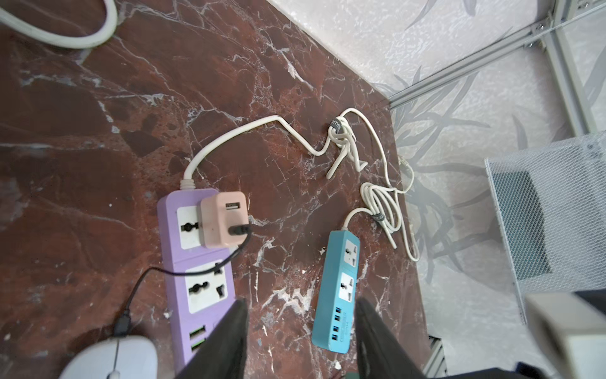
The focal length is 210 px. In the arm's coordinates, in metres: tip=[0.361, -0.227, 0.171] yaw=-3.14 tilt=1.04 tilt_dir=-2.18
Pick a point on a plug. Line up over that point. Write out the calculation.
Plug: at (224, 213)
Where the gripper would land: (195, 287)
Offset right in the image ≈ -0.003 m
Offset up in the image ≈ 0.052 m
Image right, in the arm's axes = (cos(yaw), sin(yaw)) = (cos(-3.14), sin(-3.14)) = (-1.000, -0.002)
Image up, in the arm's axes = (-sin(yaw), cos(yaw)) = (0.002, -1.000)
Move = offset right · image right + offset up · image up = -0.003 · (-1.000, -0.002) + 0.052 · (0.002, -1.000) = (0.003, -0.052) m
Target = tip + move = (0.361, -0.227) + (0.003, -0.052) = (0.364, -0.279) m
Length of the move = √(0.003² + (-0.052)²) = 0.052 m
Lined up already (within 0.02 m)? 0.052 ≥ 0.02, so no
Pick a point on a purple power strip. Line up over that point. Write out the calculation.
Purple power strip: at (181, 259)
Where the gripper would land: (195, 287)
Offset right in the image ≈ -0.014 m
Offset up in the image ≈ 0.021 m
Image right, in the arm's axes = (cos(yaw), sin(yaw)) = (cos(-3.14), sin(-3.14)) = (-1.000, -0.002)
Image up, in the arm's axes = (-sin(yaw), cos(yaw)) = (0.002, -1.000)
Move = offset right · image right + offset up · image up = -0.014 · (-1.000, -0.002) + 0.021 · (0.002, -1.000) = (0.014, -0.021) m
Target = tip + move = (0.361, -0.227) + (0.014, -0.021) = (0.375, -0.248) m
Length of the move = √(0.014² + (-0.021)²) = 0.025 m
Lined up already (within 0.02 m)? 0.025 ≥ 0.02, so no
